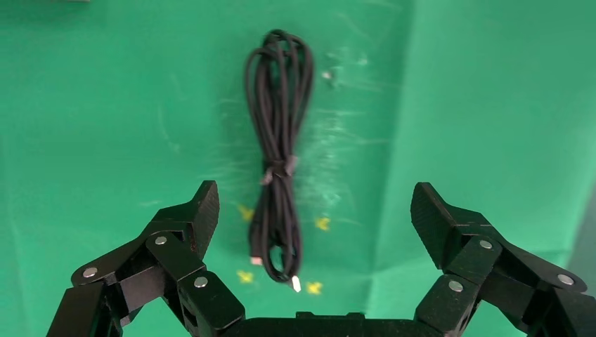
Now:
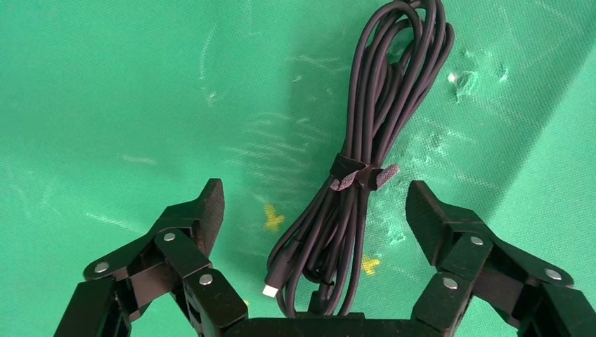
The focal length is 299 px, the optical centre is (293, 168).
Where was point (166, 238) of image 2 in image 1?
on the gripper
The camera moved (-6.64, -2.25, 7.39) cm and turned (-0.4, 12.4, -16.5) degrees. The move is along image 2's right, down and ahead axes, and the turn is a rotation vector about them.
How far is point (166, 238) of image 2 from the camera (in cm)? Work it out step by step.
Match in image 1: it moves with the camera, so can't triangulate
Estimated depth ≈ 10.5 cm
